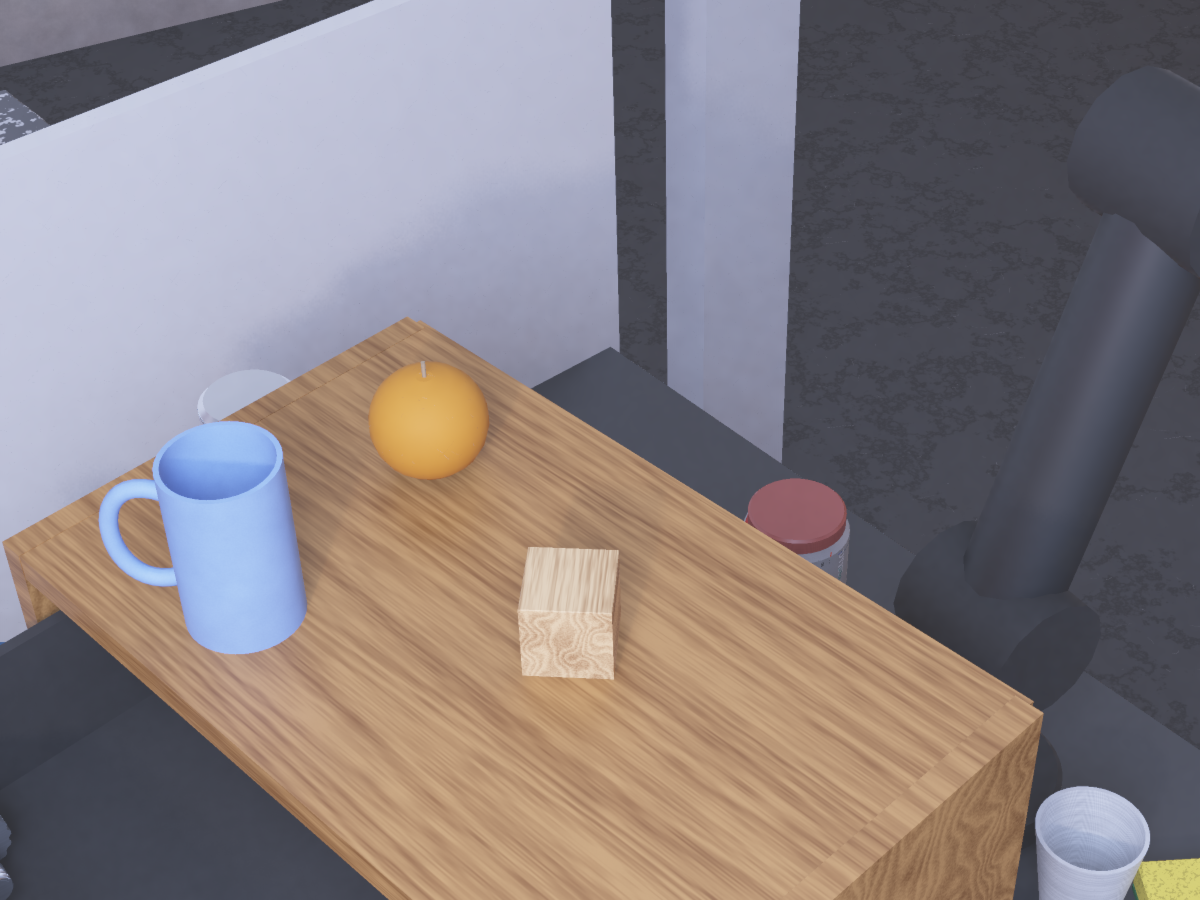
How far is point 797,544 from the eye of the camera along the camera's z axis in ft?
5.125

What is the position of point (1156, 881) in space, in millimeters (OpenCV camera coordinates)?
(399, 309, 1441)

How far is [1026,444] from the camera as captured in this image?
4.401 ft

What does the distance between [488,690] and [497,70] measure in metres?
0.814

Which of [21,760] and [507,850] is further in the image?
[21,760]

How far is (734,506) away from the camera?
181.3cm

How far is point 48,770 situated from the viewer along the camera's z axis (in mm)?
1193

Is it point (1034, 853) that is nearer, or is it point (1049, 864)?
point (1049, 864)

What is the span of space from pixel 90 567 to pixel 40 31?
347.8 cm

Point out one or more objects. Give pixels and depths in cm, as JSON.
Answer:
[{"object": "mug", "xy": [221, 539], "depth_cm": 102.0}]

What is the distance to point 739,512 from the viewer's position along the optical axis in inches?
71.13

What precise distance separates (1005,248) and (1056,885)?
95.54 inches

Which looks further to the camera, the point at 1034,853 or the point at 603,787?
the point at 1034,853

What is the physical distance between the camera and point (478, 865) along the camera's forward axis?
958 mm

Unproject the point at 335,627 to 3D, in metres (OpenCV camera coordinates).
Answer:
(-0.143, 0.096, 1.086)

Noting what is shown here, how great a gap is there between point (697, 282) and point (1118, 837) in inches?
47.92

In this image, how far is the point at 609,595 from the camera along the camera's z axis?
1.030 metres

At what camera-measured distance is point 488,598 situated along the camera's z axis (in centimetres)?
110.0
